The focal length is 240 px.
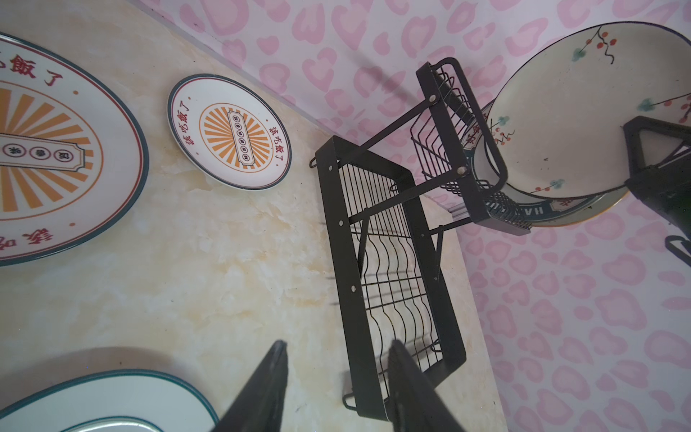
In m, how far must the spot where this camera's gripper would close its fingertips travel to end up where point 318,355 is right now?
0.28

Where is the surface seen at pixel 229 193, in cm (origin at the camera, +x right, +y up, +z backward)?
(-14.6, 2.8, -33.2)

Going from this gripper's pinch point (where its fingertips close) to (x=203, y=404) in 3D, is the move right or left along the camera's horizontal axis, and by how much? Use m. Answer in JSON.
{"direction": "left", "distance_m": 0.120}

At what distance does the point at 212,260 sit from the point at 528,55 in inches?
25.42

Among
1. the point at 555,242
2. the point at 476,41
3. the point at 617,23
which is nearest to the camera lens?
the point at 617,23

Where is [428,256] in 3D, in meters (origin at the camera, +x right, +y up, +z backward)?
(0.213, -0.087, -0.555)

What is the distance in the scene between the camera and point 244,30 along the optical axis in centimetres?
40.3

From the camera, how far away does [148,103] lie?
0.30 m

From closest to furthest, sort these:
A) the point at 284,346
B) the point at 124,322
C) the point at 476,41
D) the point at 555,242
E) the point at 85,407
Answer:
the point at 284,346 < the point at 85,407 < the point at 124,322 < the point at 476,41 < the point at 555,242

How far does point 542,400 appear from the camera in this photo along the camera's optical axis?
0.66 metres

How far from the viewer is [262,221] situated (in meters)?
0.35

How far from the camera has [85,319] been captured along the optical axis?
0.21 meters

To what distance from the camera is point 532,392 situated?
0.68 meters

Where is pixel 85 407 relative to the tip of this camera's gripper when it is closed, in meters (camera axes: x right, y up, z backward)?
(-0.188, -0.085, -0.088)

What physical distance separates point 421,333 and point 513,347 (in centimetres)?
44.5

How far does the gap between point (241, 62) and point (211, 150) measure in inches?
8.48

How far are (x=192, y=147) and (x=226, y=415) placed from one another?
32.1 cm

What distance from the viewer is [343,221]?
376 millimetres

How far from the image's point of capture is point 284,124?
0.46m

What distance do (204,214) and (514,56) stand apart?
607 mm

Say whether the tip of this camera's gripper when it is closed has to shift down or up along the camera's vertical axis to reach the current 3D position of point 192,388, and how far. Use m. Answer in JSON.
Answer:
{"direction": "down", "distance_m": 0.096}

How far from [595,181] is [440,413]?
0.41m

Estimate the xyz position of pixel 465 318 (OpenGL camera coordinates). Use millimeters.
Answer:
(375, -276, -698)

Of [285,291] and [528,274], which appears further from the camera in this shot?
[528,274]

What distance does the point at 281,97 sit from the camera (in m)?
0.51

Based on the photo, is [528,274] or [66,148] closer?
[66,148]

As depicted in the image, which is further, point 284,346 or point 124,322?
point 124,322
